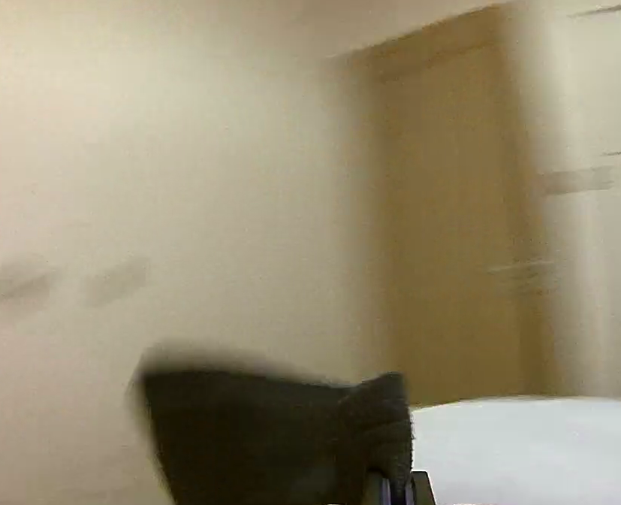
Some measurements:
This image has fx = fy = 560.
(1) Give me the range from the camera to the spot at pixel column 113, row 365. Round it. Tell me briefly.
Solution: The camera sees the spot at pixel column 113, row 365 at a depth of 64 inches.
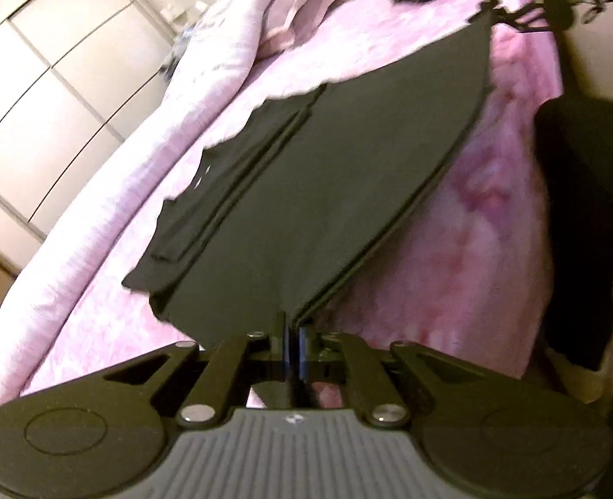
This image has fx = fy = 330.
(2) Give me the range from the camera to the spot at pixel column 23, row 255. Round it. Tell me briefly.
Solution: The camera sees the spot at pixel column 23, row 255 at a depth of 58 inches.
